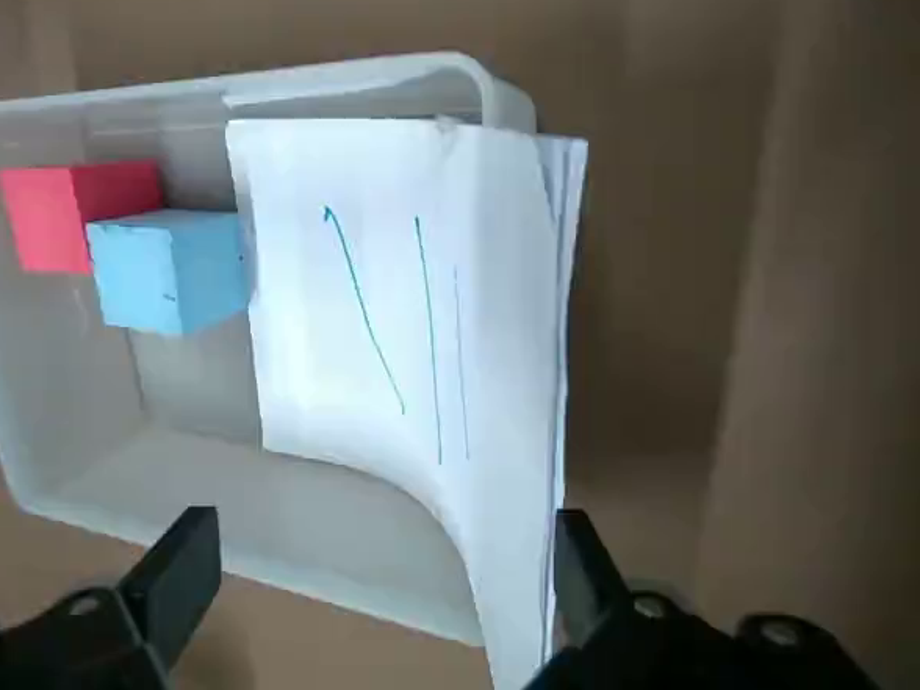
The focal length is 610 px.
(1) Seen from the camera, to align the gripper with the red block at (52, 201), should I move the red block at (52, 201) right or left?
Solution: Right.
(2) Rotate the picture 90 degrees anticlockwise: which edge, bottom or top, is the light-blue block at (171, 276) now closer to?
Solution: Bottom.
